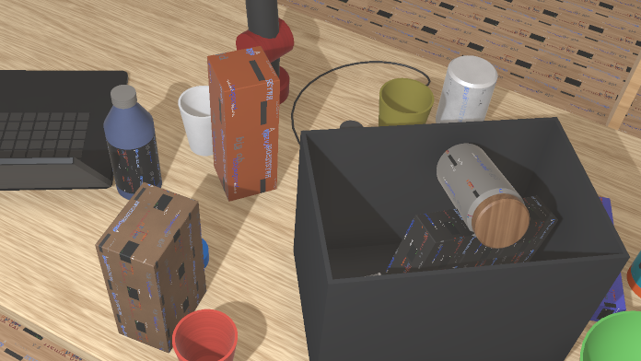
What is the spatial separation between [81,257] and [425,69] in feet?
2.075

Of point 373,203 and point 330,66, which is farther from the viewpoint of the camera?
point 330,66

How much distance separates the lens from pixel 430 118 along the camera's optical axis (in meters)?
1.146

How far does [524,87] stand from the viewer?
8.045ft

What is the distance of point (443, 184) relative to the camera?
0.809 metres

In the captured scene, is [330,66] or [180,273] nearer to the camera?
[180,273]

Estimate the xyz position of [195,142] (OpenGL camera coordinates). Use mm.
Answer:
(-177, 54, -1037)

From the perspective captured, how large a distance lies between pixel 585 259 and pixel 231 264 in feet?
1.444

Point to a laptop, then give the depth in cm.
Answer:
(18, 129), 105.5 cm

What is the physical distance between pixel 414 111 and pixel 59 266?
0.526 metres

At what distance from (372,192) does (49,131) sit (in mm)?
491

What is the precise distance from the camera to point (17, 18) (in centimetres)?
124.4

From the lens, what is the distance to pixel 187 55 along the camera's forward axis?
3.966ft

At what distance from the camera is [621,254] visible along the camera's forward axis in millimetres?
708

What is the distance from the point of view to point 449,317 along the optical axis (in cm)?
74.3

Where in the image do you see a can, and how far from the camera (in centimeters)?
[466, 90], 104.5 centimeters

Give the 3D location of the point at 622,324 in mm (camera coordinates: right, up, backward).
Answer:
(360, -172, -864)

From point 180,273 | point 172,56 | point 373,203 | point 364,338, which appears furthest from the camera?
point 172,56

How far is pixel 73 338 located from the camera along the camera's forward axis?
2.805 ft
